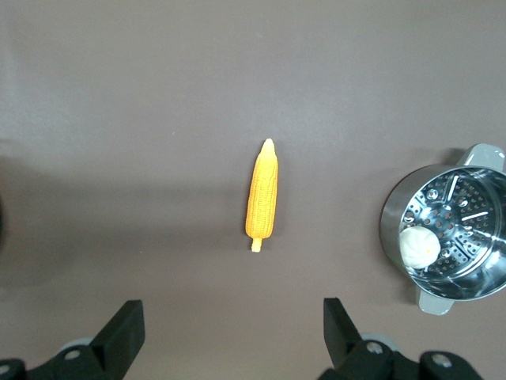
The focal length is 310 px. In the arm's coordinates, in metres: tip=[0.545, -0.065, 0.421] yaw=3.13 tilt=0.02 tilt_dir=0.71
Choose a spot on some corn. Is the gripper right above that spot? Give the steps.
Corn: pixel (262, 191)
Where the gripper would land: (250, 196)
Gap right in the picture: about 0.022 m
Gap up in the picture: about 0.009 m
Picture right, in the arm's axes = (cos(yaw), sin(yaw)) = (cos(3.13), sin(3.13)) = (-1.000, 0.012)
Picture up, in the arm's axes = (-sin(yaw), cos(yaw)) = (-0.012, -1.000)
Move = gap right * picture right + gap up * picture up = 0.022 * (-1.000, 0.012) + 0.009 * (-0.012, -1.000) = (-0.022, -0.009) m
New position = tip + move = (0.545, -0.065) + (-0.022, -0.009) = (0.523, -0.074) m
Length of the move = sqrt((-0.022)^2 + (-0.009)^2) = 0.024 m
Lined up (within 0.02 m)? 0.024 >= 0.02, so no
